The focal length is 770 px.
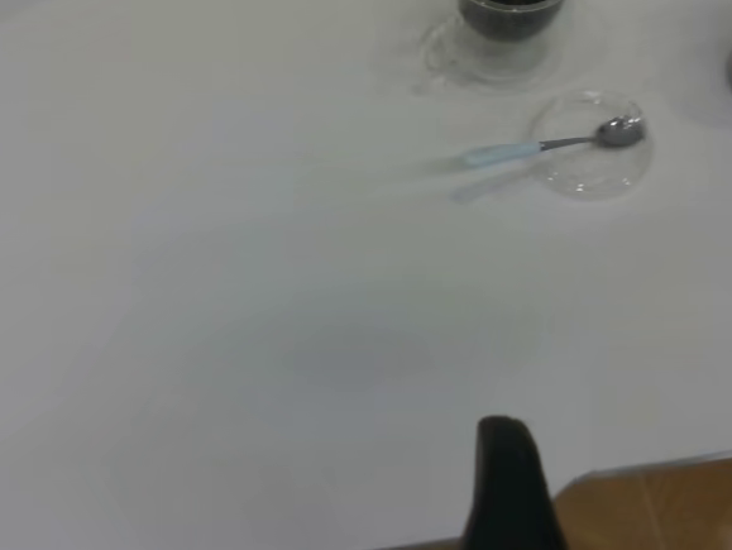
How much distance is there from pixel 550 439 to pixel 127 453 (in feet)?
0.84

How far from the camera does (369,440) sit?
47.2 centimetres

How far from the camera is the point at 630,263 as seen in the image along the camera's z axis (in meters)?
0.52

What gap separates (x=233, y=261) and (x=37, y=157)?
0.17 meters

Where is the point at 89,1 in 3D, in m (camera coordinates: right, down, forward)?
(-0.224, -0.221, 0.645)

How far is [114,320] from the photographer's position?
0.52 meters

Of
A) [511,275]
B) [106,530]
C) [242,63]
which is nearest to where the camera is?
[106,530]

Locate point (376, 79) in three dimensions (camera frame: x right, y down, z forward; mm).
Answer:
(8, -150, 598)

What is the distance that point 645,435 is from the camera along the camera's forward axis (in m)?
0.47

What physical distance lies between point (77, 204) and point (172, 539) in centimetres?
24.7

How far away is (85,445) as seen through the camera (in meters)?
0.48

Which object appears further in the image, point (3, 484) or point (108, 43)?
point (108, 43)

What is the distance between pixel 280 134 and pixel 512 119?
17.3 centimetres

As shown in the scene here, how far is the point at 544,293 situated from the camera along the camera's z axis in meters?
0.51

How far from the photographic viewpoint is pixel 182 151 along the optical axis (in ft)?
1.89

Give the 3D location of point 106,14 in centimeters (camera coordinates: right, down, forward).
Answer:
(-20.8, -20.9, 63.7)

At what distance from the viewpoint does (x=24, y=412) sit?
48.9cm

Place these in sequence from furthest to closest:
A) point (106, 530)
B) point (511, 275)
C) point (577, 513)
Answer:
1. point (577, 513)
2. point (511, 275)
3. point (106, 530)

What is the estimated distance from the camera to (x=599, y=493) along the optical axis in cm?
122.1

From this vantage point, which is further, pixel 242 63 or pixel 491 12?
pixel 242 63

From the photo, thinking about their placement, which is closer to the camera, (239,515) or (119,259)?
(239,515)

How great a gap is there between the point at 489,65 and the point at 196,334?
0.30m

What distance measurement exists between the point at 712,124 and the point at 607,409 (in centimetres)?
23.7
